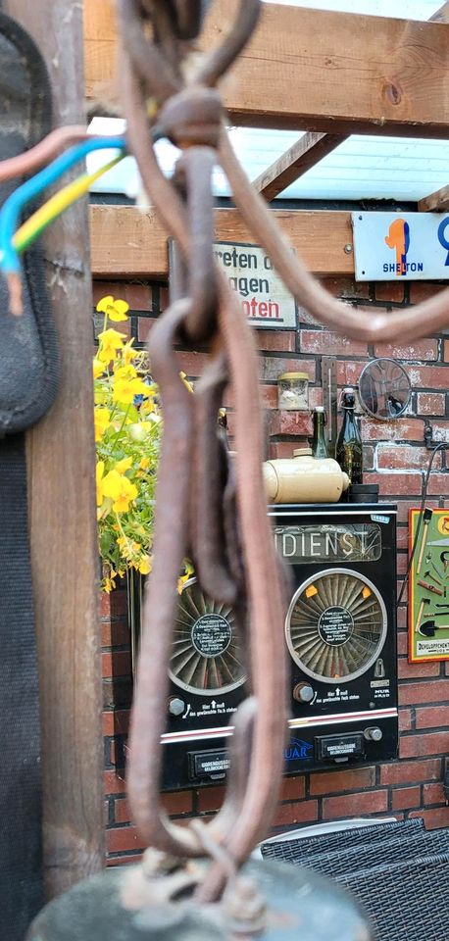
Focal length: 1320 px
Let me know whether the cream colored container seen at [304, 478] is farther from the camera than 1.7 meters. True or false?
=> True
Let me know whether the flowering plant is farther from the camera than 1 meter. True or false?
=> True
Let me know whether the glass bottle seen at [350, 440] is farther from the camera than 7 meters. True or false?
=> False
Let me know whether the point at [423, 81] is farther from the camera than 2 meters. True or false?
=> True
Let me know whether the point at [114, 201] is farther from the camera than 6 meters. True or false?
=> False
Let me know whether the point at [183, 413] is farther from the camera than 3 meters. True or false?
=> False
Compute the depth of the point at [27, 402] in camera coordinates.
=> ~1.83 meters
